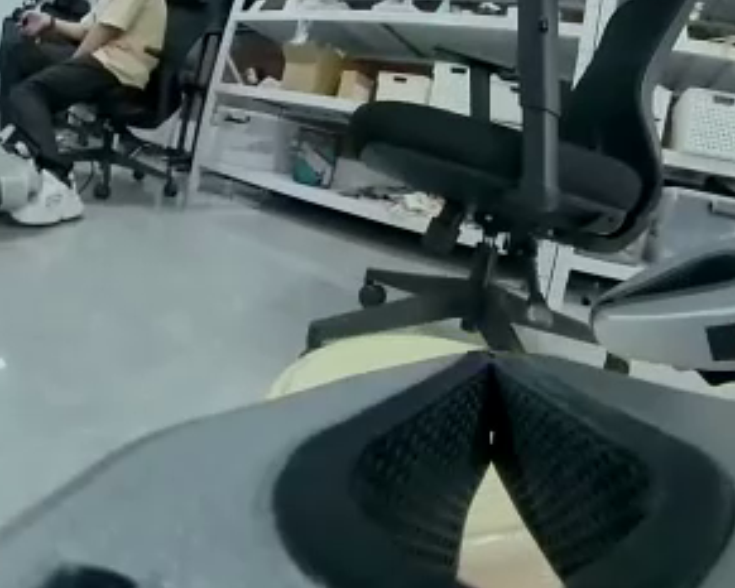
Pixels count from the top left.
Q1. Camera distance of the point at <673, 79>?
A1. Approximately 103.2 cm

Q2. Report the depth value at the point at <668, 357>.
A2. Approximately 13.9 cm

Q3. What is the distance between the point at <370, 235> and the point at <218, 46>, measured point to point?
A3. Approximately 187.9 cm

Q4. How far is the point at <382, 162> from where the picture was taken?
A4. Approximately 56.7 cm

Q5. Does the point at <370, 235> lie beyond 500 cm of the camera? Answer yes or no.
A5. No

